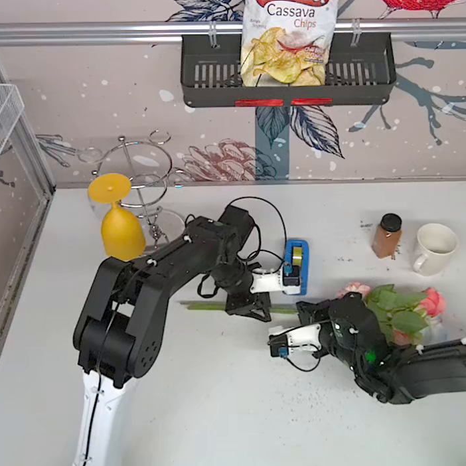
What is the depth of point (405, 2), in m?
0.942
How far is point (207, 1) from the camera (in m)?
0.938
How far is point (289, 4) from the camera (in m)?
0.847
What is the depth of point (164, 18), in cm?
96.4
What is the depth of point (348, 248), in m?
1.105
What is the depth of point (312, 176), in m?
1.264
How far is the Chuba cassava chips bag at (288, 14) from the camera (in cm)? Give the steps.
Physical span ≈ 16.8 cm
Endpoints: (241, 13), (335, 15)
Span in pixels = √((335 - 241)² + (15 - 13)²) = 94 px
Focal length ≈ 480 px
Depth = focal length × physical span / span in pixels = 480 × 16.8 / 94 = 85.8 cm
